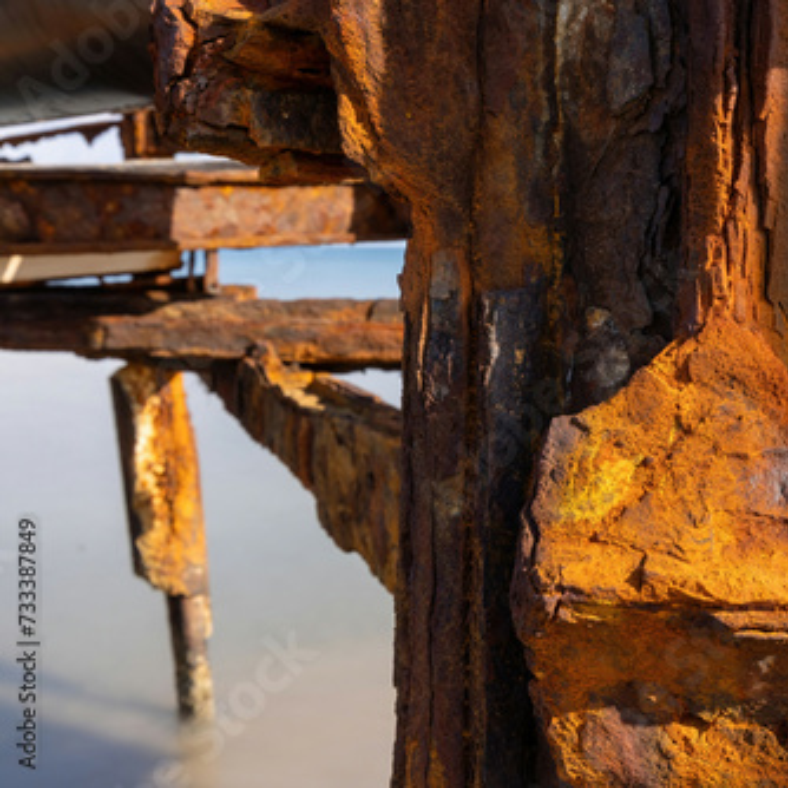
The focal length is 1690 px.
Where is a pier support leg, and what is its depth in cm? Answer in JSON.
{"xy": [168, 520], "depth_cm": 378.8}
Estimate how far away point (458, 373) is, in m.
1.52
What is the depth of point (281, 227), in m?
2.95
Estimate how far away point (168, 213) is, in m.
2.80
